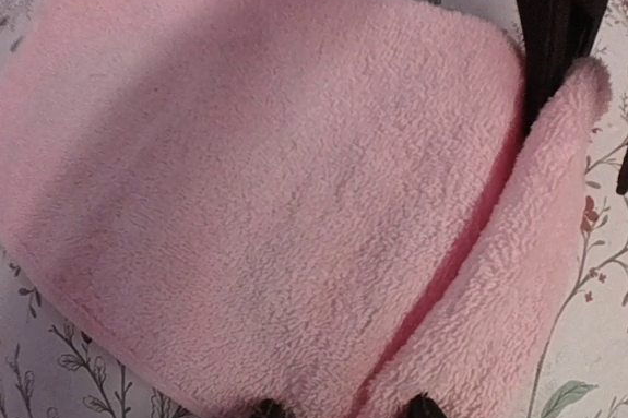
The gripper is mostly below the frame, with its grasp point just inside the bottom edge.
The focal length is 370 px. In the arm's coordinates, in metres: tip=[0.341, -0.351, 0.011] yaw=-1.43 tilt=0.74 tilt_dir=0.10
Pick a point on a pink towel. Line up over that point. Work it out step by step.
Pink towel: at (265, 156)
Spot straight below the gripper: (347, 415)
Error right in the image ~ -0.026 m
Error up in the image ~ 0.076 m
Image right, in the arm's axes = (cos(yaw), sin(yaw)) = (cos(-1.43), sin(-1.43)) = (0.140, -0.990)
Image up, in the arm's axes = (-sin(yaw), cos(yaw)) = (0.990, 0.140)
Move = error right * image right + error up * image up = -0.026 * (0.140, -0.990) + 0.076 * (0.990, 0.140) = (0.072, 0.036) m
New position = tip + move = (0.341, -0.351) + (0.072, 0.036) = (0.413, -0.315) m
Length of the move = sqrt(0.072**2 + 0.036**2) = 0.080 m
Lined up before the move (within 0.02 m)? 0.080 >= 0.02, so no
